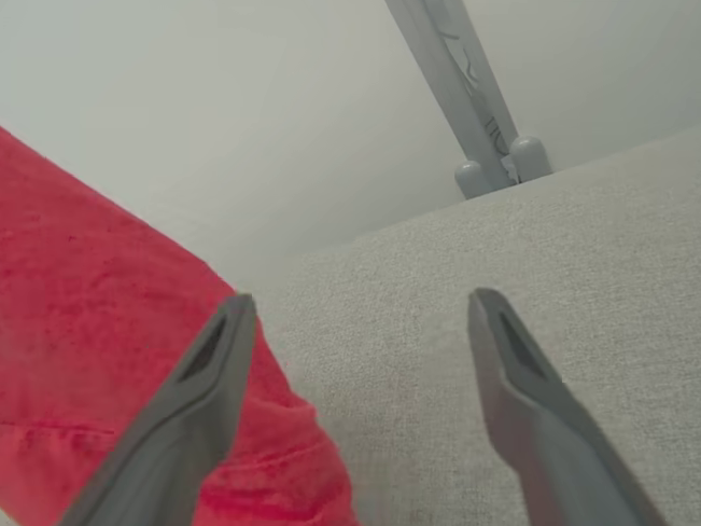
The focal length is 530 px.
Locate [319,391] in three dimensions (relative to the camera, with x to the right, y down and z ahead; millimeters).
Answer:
(-20, 80, 338)

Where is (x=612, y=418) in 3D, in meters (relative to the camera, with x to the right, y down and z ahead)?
(0.111, 0.066, 0.228)

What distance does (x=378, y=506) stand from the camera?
0.847 ft

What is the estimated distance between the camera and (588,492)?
6.7cm

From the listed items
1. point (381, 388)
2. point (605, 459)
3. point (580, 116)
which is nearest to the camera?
point (605, 459)

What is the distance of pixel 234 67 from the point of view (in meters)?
0.629

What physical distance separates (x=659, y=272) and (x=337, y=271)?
0.243 meters

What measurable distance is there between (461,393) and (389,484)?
5.7 cm

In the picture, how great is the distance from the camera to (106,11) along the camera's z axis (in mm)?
598

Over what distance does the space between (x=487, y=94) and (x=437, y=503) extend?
0.483 m

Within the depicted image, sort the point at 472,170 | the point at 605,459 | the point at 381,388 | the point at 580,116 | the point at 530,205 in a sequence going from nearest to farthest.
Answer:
the point at 605,459 < the point at 381,388 < the point at 530,205 < the point at 580,116 < the point at 472,170

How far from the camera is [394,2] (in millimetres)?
550

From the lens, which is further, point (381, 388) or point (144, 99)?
point (144, 99)

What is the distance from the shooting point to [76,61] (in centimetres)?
64.6

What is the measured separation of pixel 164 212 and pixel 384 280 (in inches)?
20.86

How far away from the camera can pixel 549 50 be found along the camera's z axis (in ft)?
1.791

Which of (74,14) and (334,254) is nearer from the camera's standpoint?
(334,254)

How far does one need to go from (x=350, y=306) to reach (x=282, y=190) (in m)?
0.398

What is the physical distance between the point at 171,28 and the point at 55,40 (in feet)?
0.514

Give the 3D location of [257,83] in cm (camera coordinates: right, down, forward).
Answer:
(-11.6, -22.5, 63.9)

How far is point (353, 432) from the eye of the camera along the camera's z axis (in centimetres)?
29.8

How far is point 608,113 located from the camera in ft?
1.886
